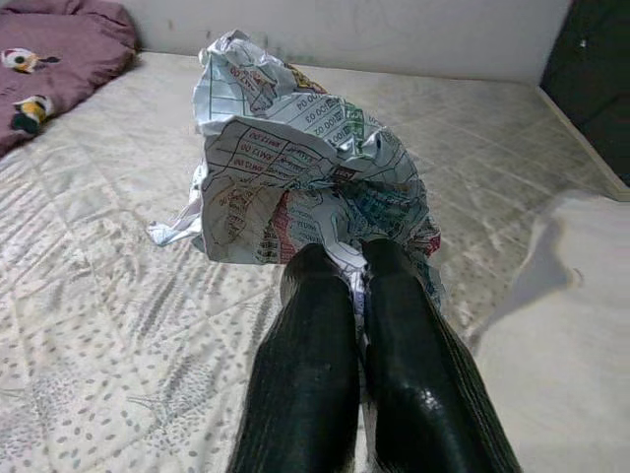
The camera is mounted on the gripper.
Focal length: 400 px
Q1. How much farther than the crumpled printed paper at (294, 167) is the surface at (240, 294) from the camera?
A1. 436 mm

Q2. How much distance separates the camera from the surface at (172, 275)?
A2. 558 mm

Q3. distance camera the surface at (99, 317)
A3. 502 mm

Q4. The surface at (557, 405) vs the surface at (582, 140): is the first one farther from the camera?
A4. no

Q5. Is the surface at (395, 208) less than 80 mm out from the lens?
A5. no

